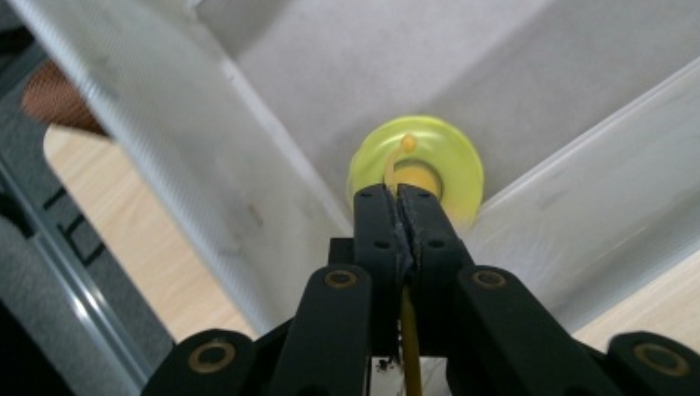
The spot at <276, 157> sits 27.9 centimeters from the camera.
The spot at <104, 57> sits 14.4 centimeters from the camera.
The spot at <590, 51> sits 26.8 centimeters from the camera.
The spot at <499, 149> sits 28.3 centimeters from the camera.
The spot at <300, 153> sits 30.7 centimeters from the camera.
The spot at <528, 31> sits 27.4 centimeters from the camera.
